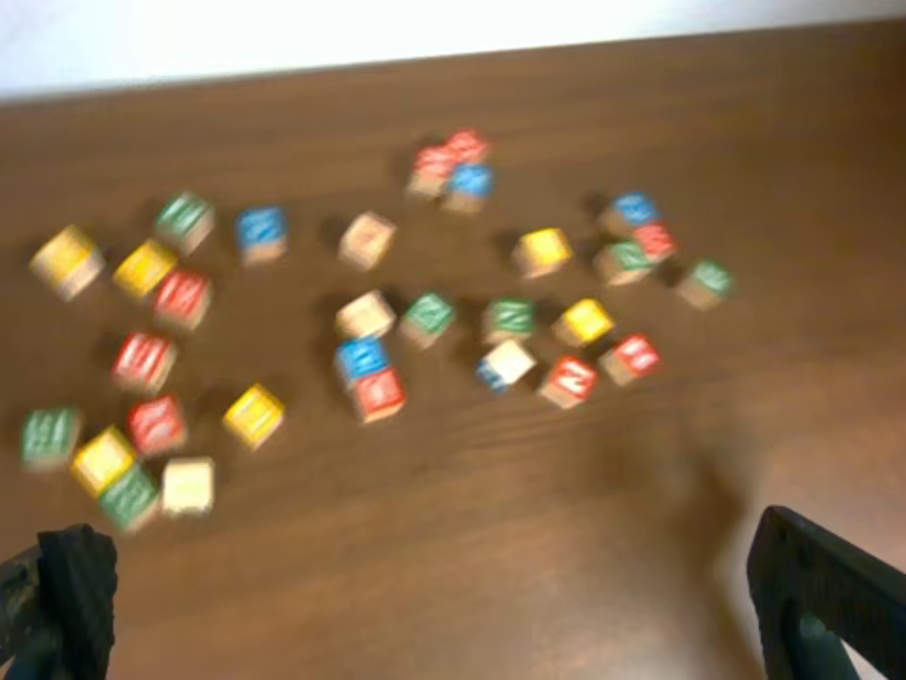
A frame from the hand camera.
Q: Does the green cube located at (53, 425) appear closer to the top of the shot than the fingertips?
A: yes
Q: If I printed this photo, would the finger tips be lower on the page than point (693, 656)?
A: no
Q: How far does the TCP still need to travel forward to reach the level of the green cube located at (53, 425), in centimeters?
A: around 29.2 centimeters
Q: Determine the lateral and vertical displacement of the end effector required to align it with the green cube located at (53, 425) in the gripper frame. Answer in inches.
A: 10.1 inches to the left and 6.8 inches down
